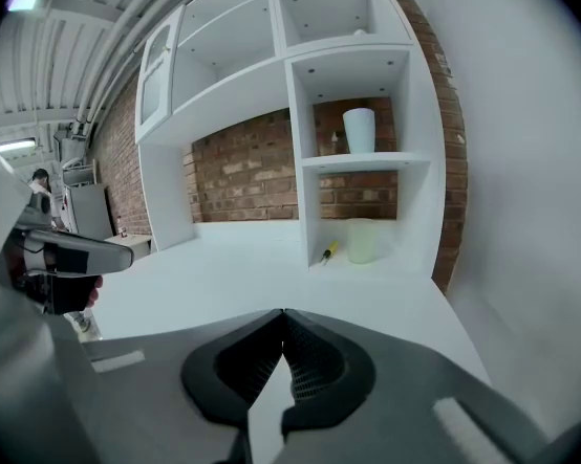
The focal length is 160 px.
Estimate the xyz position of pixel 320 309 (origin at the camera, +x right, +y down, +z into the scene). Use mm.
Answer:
(52, 133, 254)

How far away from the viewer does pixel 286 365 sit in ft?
0.527

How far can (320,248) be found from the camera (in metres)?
0.468

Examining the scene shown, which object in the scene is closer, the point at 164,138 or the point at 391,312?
the point at 391,312

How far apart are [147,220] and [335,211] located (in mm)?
1580

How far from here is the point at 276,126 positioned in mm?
602

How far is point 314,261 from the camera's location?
1.319 ft

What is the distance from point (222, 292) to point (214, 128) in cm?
66.7

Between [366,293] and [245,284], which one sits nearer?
[366,293]

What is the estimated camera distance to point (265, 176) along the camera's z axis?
68.2cm

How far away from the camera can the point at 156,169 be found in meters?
0.592

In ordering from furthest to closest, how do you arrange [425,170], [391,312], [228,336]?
[425,170]
[391,312]
[228,336]

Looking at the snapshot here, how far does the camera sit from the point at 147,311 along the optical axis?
0.800 ft

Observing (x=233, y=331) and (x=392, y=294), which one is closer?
(x=233, y=331)

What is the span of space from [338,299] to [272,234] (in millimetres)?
426

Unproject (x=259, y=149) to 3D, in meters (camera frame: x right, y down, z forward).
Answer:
(-0.136, -0.369, 0.653)

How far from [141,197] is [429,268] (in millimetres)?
1907

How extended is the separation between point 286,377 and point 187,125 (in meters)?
0.786

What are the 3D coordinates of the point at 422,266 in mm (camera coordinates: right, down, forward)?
(296, 76, 295)

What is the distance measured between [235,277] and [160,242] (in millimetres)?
546

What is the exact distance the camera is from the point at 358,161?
0.933 ft

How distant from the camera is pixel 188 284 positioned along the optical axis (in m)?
0.356

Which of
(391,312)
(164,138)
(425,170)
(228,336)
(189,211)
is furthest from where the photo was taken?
(189,211)
